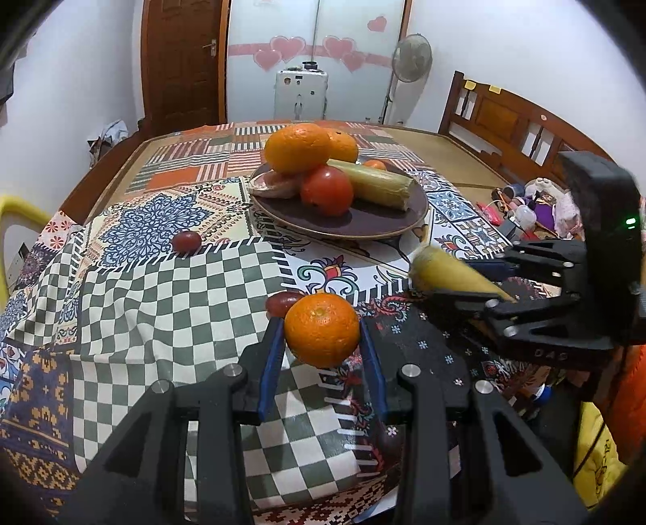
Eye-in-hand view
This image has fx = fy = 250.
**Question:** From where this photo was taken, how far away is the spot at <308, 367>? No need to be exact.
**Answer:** 5 in

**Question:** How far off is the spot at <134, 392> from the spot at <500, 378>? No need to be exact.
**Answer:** 10 in

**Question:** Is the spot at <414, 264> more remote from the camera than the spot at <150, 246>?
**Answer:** no

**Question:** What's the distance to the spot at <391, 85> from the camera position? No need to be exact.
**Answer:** 63 in

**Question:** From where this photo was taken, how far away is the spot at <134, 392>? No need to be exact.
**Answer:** 4 in

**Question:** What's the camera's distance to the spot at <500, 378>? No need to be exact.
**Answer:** 5 in

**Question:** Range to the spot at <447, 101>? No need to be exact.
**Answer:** 52 in

